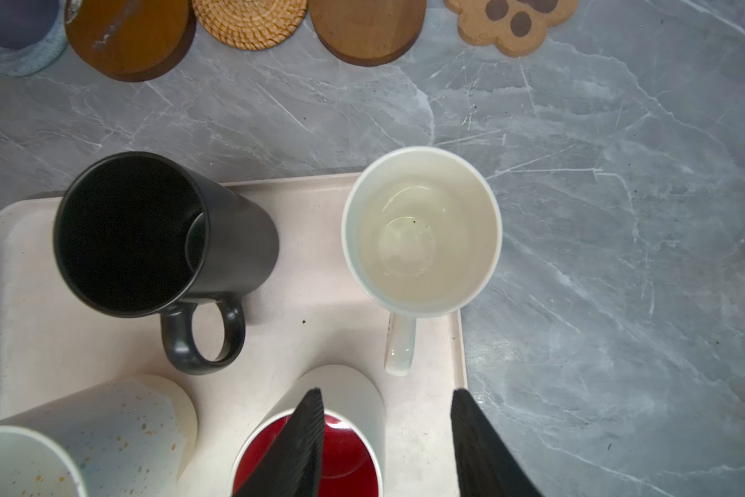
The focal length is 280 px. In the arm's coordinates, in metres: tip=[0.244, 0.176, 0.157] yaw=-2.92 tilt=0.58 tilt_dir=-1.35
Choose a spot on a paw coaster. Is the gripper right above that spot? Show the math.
Paw coaster: pixel (506, 23)
Where the gripper would land: (395, 361)
Gap right in the picture ~ 0.104 m
Gap up in the picture ~ 0.265 m
Picture right, in the arm's axes = (cos(yaw), sin(yaw)) = (cos(-2.92), sin(-2.92)) = (-0.976, -0.220)
Picture up, in the arm's axes = (-sin(yaw), cos(yaw)) = (0.220, -0.976)
Move = gap right * picture right + gap up * picture up = 0.104 * (-0.976, -0.220) + 0.265 * (0.220, -0.976) = (-0.043, -0.282) m
Goal = tip + move = (0.244, 0.176) + (-0.043, -0.282) = (0.201, -0.106) m
Length of the move = sqrt((-0.043)**2 + (-0.282)**2) = 0.285 m
Lined up (within 0.02 m)? 0.285 >= 0.02, so no
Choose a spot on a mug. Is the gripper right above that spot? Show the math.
Mug: pixel (422, 222)
Where the gripper would land: (395, 361)
Gap right in the picture ~ 0.024 m
Gap up in the picture ~ 0.087 m
Picture right, in the arm's axes = (cos(yaw), sin(yaw)) = (cos(-2.92), sin(-2.92)) = (-0.976, -0.220)
Picture up, in the arm's axes = (-sin(yaw), cos(yaw)) = (0.220, -0.976)
Move = gap right * picture right + gap up * picture up = 0.024 * (-0.976, -0.220) + 0.087 * (0.220, -0.976) = (-0.004, -0.090) m
Goal = tip + move = (0.244, 0.176) + (-0.004, -0.090) = (0.240, 0.086) m
Length of the move = sqrt((-0.004)**2 + (-0.090)**2) = 0.090 m
Lined up (within 0.02 m)? 0.090 >= 0.02, so no
